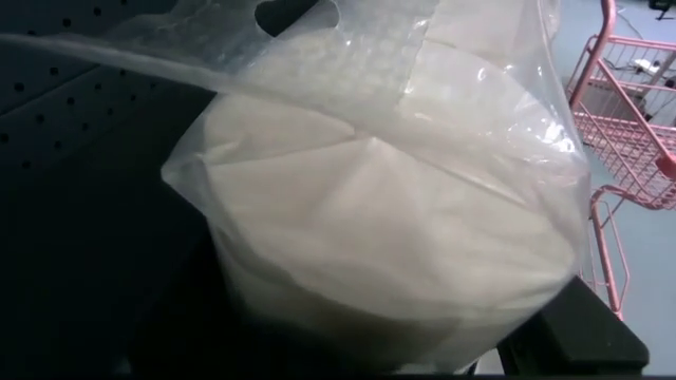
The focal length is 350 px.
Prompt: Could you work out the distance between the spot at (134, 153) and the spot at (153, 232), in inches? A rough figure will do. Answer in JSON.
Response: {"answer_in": 3}

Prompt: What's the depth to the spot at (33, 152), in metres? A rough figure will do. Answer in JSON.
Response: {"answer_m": 0.25}

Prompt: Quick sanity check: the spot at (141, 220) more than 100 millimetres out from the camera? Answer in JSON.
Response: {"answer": true}

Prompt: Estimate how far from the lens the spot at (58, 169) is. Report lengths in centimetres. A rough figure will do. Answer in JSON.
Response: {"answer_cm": 27}

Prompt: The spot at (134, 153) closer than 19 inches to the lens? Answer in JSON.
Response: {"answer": true}

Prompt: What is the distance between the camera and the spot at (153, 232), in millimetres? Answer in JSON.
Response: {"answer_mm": 238}

